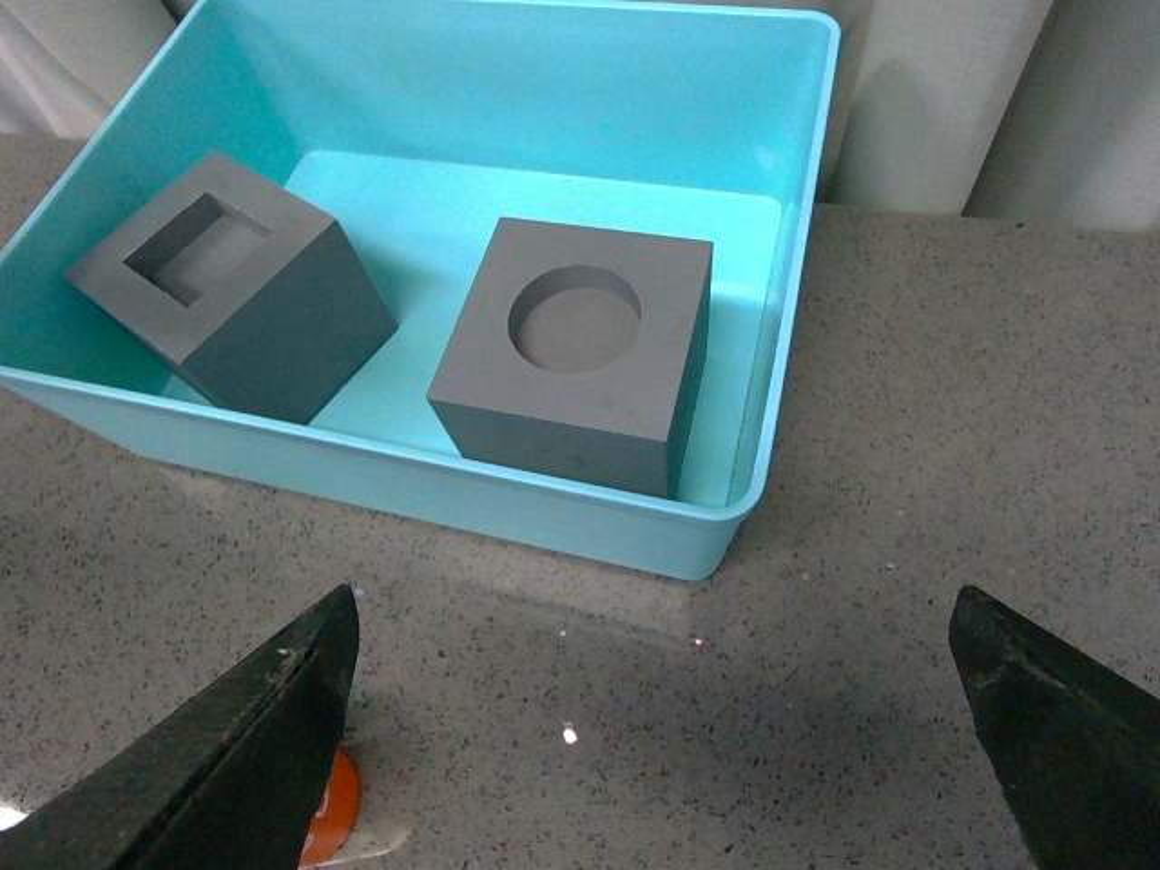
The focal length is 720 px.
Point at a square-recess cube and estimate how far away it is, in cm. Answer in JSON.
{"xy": [243, 285], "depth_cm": 29.9}
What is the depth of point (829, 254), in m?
0.375
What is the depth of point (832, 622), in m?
0.290
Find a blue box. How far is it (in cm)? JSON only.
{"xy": [437, 118], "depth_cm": 40.7}
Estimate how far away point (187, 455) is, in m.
0.326
